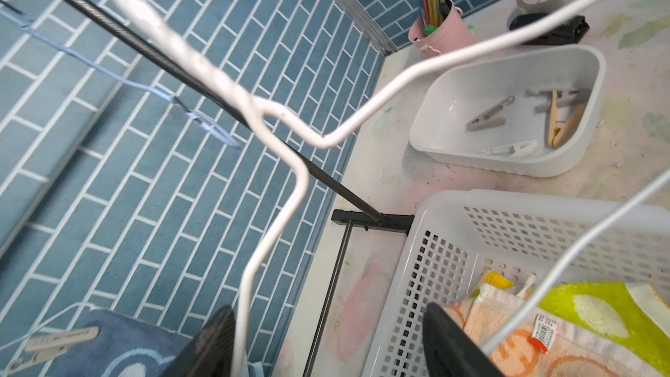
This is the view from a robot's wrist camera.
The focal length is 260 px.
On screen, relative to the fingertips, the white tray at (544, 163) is higher.
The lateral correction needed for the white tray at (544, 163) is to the right.
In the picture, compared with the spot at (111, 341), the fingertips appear higher.
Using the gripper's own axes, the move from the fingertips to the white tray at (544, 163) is 252 mm right, 57 mm down and 210 mm forward.
